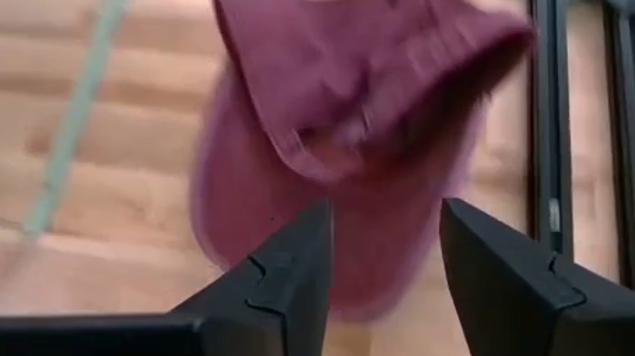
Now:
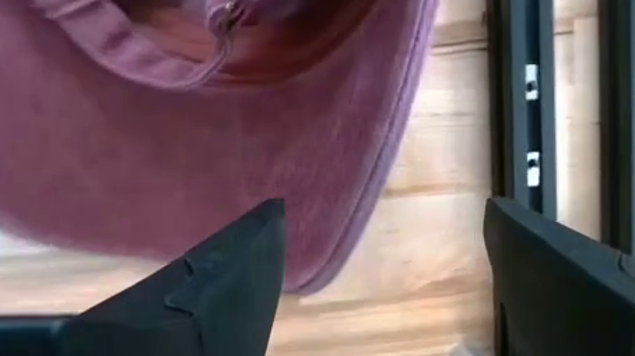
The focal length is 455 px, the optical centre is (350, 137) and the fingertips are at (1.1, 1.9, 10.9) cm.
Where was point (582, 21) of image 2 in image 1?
[601, 186]
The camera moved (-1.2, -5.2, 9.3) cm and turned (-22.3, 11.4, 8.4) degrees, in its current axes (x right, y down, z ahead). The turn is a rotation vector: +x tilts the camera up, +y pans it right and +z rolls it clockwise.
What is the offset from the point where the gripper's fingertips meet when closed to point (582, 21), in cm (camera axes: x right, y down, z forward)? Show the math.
Match in image 1: (601, 186)
Lens distortion: small
Without the rotation = (601, 186) rotated by (22.3, -11.4, -8.4) degrees = (493, -21)
Parallax in x = 493 - 582 = -89 px
Pixels from centre = 493 - 350 = 143 px
Depth = (focal length × move right - pixels from centre × move ahead) / parallax = (455 × (-1.2) - 143 × 9.3) / (-89) = (-546 - 1329.9) / (-89) = -1875.9 / (-89) = 21.1 cm
Right of the camera = (x - centre x) × depth / focal length = (582 - 350) × 21.1 / 455 = 10.8 cm
Down from the camera = (y - centre y) × depth / focal length = (21 - 137) × 21.1 / 455 = -5.4 cm
From the fingertips = (right, down, depth) - fingertips = (10.8, -5.4, 21.1) - (1.1, 1.9, 10.9) = (9.7, -7.3, 10.2) cm
If I closed now, would that point be between the fingertips? no
